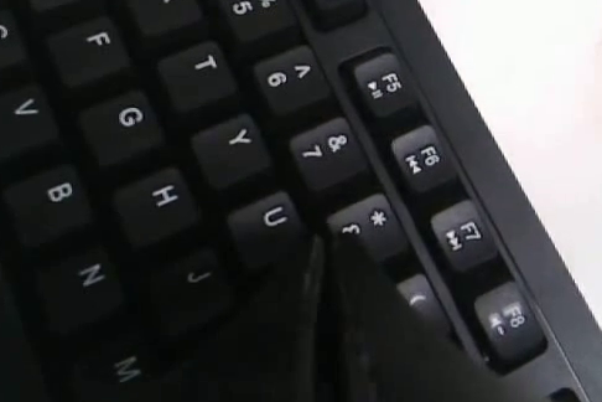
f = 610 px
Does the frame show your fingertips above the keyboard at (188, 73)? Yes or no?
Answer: No.
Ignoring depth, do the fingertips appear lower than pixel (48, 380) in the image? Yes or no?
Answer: No.
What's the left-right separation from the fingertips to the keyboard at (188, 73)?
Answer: 29 mm left, more or less.
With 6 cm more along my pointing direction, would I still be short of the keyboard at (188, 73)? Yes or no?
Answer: No.
